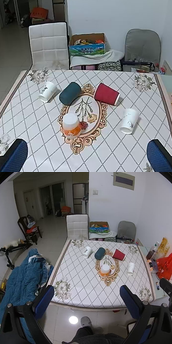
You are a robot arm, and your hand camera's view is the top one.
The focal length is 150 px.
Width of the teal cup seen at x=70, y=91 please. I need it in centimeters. ~7.5 cm.
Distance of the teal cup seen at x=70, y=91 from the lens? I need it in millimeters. ~739 mm.
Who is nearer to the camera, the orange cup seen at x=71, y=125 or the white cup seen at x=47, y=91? The orange cup.
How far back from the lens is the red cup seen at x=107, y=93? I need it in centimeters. ~70.5 cm.
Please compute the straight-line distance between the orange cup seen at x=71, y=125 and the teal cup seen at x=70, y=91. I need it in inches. ~8.3 in.
